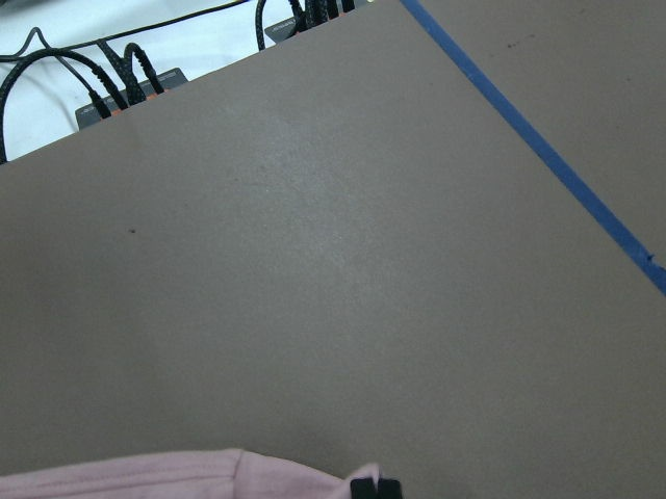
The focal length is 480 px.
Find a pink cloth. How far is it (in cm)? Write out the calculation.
Pixel: (156, 477)
Edges: (9, 474), (382, 474)
Size in the image = 382 − 9 = 373 px
Physical size ≈ 15.7 cm
Depth = focal length × physical size / size in the image = 480 × 15.7 / 373 = 20.2 cm
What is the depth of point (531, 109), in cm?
27.9
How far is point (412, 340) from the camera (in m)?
0.223
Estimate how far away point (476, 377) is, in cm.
21.5
